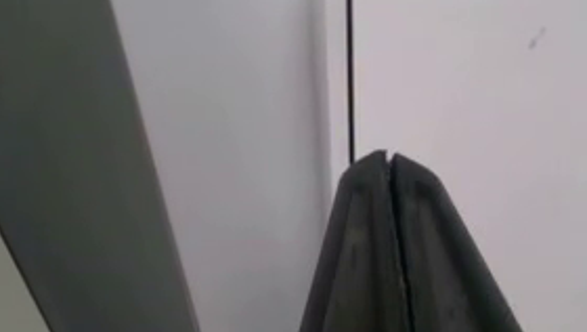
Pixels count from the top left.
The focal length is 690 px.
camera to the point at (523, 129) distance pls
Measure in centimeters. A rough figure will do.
approx. 34 cm

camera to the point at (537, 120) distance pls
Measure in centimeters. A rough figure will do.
approx. 33 cm

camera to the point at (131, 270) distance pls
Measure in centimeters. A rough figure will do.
approx. 59 cm

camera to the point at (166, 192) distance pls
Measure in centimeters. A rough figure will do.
approx. 71 cm

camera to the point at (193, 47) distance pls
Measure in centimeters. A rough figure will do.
approx. 60 cm

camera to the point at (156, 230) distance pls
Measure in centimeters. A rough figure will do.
approx. 68 cm

